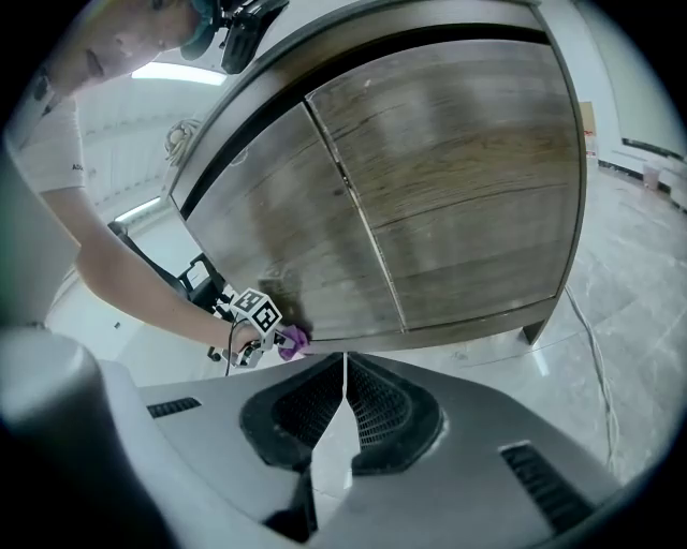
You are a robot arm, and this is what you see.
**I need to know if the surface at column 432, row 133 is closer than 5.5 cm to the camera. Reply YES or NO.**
NO.

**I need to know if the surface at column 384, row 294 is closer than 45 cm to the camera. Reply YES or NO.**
YES.

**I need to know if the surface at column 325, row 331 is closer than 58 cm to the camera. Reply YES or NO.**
YES.

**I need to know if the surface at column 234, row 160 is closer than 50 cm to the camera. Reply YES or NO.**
YES.

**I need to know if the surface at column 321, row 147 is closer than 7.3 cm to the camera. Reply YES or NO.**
NO.

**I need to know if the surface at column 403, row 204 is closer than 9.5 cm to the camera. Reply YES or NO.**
NO.

